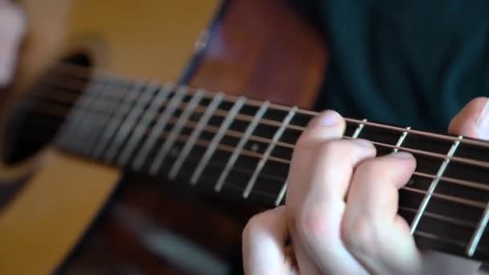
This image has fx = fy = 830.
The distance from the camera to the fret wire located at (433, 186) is 14.2 inches.
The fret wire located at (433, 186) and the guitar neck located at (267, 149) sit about 4.3 inches from each other.
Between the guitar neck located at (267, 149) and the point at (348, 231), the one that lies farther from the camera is the guitar neck located at (267, 149).
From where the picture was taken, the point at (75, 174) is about 22.8 inches away.
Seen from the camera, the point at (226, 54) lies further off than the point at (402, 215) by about 8.2 inches.
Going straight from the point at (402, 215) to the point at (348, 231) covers 1.1 inches.
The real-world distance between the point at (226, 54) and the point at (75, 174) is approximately 5.3 inches.
